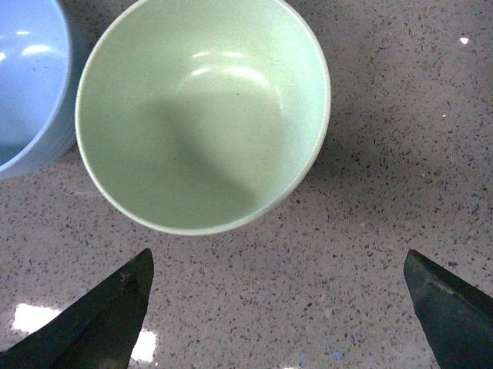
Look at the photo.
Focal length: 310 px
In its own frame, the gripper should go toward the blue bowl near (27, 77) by 18.0 cm left and 2.6 cm up.
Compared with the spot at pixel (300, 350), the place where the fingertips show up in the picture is higher.
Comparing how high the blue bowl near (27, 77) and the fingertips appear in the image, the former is higher.
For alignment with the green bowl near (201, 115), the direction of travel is left.
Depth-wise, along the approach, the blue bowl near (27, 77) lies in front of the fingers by 17.3 cm.
